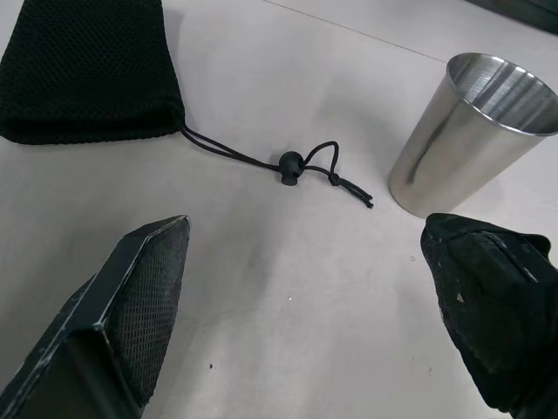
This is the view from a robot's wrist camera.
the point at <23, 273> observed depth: 137 millimeters
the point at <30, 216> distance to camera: 152 millimeters
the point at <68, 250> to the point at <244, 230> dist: 79 millimeters
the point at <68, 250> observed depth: 146 millimeters
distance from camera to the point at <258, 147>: 210 millimeters
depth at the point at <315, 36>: 305 millimeters
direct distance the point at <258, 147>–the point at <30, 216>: 121 millimeters
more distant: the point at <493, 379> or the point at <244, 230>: The point at <244, 230>
